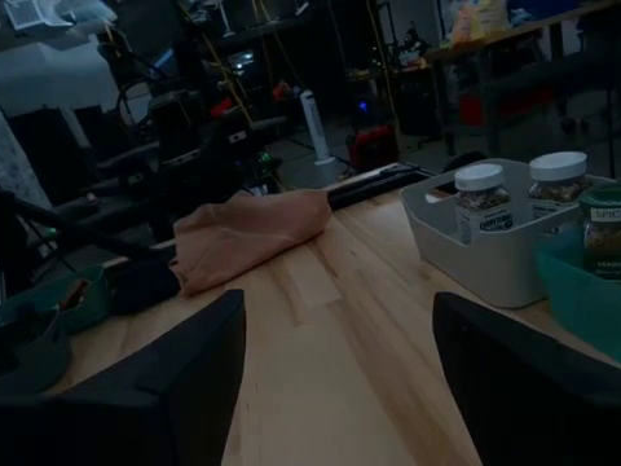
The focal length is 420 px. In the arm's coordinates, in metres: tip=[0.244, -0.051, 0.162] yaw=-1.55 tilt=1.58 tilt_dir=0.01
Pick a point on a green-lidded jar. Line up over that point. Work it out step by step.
Green-lidded jar: pixel (619, 206)
Where the gripper would land: below the image
Offset right in the image ≈ 0.179 m
Offset up in the image ≈ 0.164 m
Image right, in the arm's axes = (cos(yaw), sin(yaw)) = (cos(-1.55), sin(-1.55)) = (0.021, -1.000)
Image up, in the arm's axes = (-sin(yaw), cos(yaw)) = (1.000, 0.021)
Move = offset right × image right + offset up × image up = 0.179 × (0.021, -1.000) + 0.164 × (1.000, 0.021) = (0.168, -0.176) m
Target = tip + move = (0.244, -0.051) + (0.168, -0.176) = (0.412, -0.227) m
Distance to move = √(0.168² + (-0.176)²) = 0.243 m
Lined up before moving (within 0.02 m)? 0.243 ≥ 0.02, so no
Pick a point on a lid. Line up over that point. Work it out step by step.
Lid: pixel (560, 166)
Where the gripper would land: below the image
Offset right in the image ≈ 0.195 m
Offset up in the image ≈ 0.260 m
Image right, in the arm's axes = (cos(yaw), sin(yaw)) = (cos(-1.55), sin(-1.55)) = (0.021, -1.000)
Image up, in the arm's axes = (-sin(yaw), cos(yaw)) = (1.000, 0.021)
Move = offset right × image right + offset up × image up = 0.195 × (0.021, -1.000) + 0.260 × (1.000, 0.021) = (0.264, -0.190) m
Target = tip + move = (0.244, -0.051) + (0.264, -0.190) = (0.508, -0.241) m
Distance to move = √(0.264² + (-0.190)²) = 0.325 m
Lined up before moving (within 0.02 m)? 0.325 ≥ 0.02, so no
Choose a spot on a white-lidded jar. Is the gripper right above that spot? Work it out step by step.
White-lidded jar: pixel (483, 198)
Where the gripper would land: below the image
Offset right in the image ≈ 0.136 m
Offset up in the image ≈ 0.289 m
Image right, in the arm's axes = (cos(yaw), sin(yaw)) = (cos(-1.55), sin(-1.55)) = (0.021, -1.000)
Image up, in the arm's axes = (-sin(yaw), cos(yaw)) = (1.000, 0.021)
Move = offset right × image right + offset up × image up = 0.136 × (0.021, -1.000) + 0.289 × (1.000, 0.021) = (0.292, -0.130) m
Target = tip + move = (0.244, -0.051) + (0.292, -0.130) = (0.536, -0.181) m
Distance to move = √(0.292² + (-0.130)²) = 0.320 m
Lined up (within 0.02 m)? 0.320 ≥ 0.02, so no
